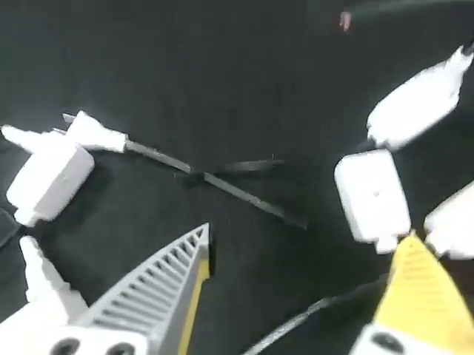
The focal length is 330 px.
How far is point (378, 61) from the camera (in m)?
0.256
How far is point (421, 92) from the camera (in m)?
0.222
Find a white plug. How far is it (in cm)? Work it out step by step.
Position in the image: (418, 103)
Edges: (409, 79), (438, 120)
Size in the image = sqrt((438 - 409)^2 + (120 - 79)^2) = 50 px
Actual size: about 3.4 cm
Distance = focal length * actual size / size in the image = 330 * 3.4 / 50 = 22.4 cm
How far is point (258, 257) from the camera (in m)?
0.210
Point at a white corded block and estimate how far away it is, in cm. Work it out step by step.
Position in the image: (366, 177)
Edges: (359, 154), (389, 251)
Size in the image = sqrt((389 - 359)^2 + (251 - 154)^2) = 102 px
Actual size: about 6.1 cm
Distance = focal length * actual size / size in the image = 330 * 6.1 / 102 = 19.7 cm
